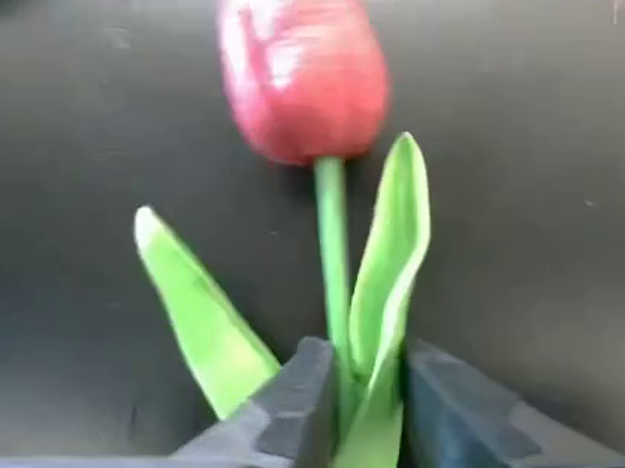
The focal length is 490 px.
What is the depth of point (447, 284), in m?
0.106
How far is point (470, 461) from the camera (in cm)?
6.9
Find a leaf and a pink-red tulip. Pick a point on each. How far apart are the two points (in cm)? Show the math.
Leaf: at (362, 367), depth ~ 9.7 cm
Pink-red tulip: at (299, 81), depth ~ 9.4 cm
Gap across the image ~ 5.7 cm
Depth gap = 9.7 - 9.4 = 0.3 cm
Straight-line distance = sqrt(gap across the image**2 + depth gap**2) = sqrt(5.7**2 + 0.3**2) = 5.7 cm
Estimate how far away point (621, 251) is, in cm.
10.3
